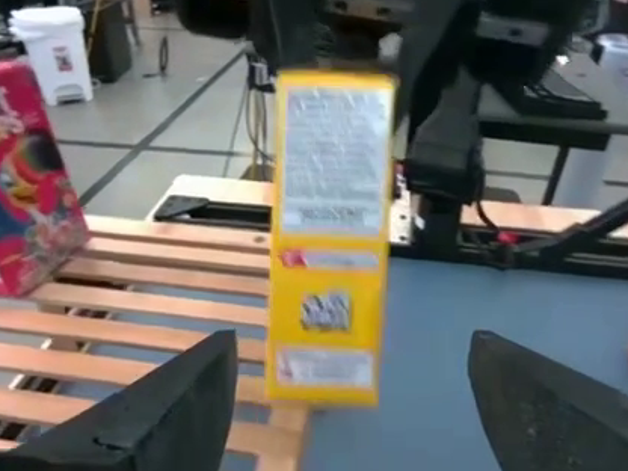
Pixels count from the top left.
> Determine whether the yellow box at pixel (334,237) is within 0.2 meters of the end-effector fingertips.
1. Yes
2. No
1
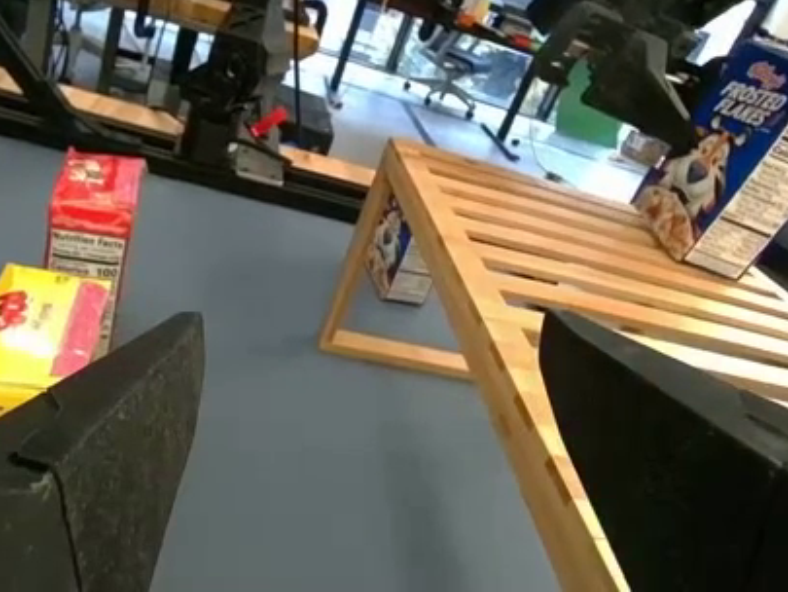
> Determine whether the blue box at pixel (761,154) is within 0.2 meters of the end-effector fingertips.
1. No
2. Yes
1
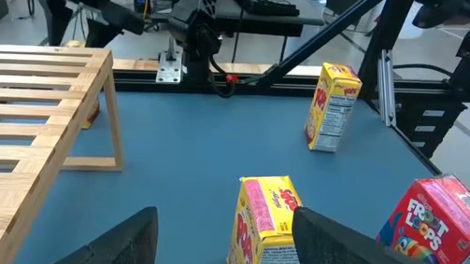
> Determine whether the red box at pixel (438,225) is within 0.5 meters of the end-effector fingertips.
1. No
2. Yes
2
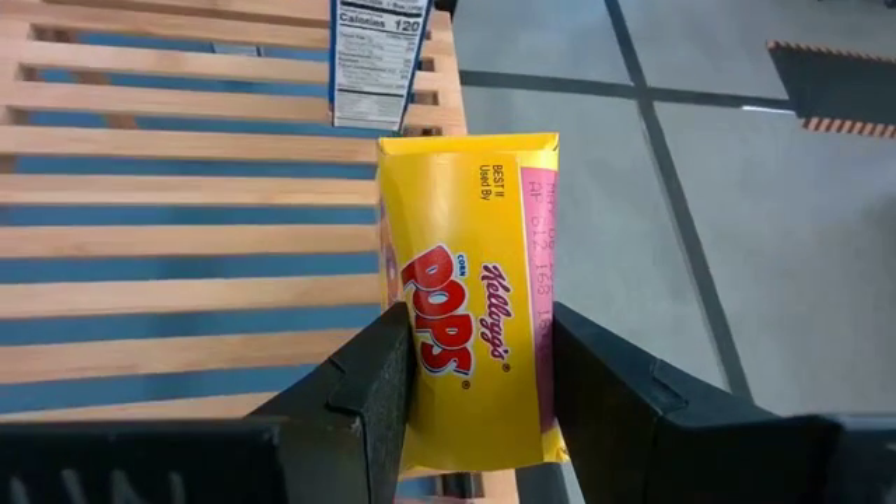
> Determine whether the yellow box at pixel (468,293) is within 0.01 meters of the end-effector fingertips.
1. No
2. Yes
1
